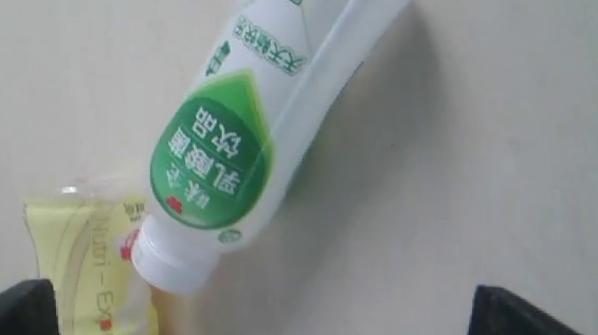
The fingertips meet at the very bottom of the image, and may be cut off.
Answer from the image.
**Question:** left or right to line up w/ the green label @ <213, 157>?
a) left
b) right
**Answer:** a

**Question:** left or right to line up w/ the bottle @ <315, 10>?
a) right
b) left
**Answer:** a

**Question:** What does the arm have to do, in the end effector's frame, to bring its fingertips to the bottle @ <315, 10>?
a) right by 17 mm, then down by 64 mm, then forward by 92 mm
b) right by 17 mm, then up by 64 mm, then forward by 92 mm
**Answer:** b

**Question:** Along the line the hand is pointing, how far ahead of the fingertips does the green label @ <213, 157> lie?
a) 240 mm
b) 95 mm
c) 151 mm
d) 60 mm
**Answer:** b

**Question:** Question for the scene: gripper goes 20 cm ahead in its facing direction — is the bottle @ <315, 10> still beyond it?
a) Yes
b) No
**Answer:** b

